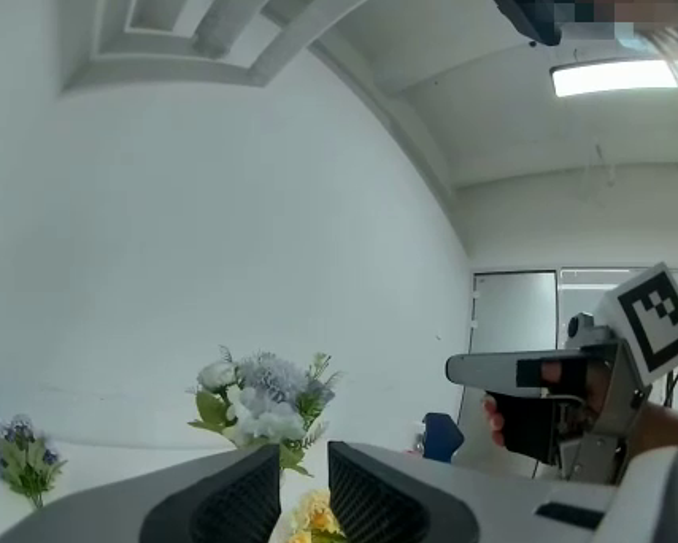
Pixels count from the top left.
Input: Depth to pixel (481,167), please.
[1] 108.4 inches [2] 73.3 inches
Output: 1
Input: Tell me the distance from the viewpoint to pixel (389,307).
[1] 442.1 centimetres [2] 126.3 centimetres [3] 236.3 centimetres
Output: 2
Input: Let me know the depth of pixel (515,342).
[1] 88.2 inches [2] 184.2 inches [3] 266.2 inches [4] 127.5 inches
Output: 1
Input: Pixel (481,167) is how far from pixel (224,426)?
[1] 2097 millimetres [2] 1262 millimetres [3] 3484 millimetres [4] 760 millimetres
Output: 3
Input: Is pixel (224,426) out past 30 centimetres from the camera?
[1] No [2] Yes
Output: 1
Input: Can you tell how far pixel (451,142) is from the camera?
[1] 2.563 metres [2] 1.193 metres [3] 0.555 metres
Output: 1
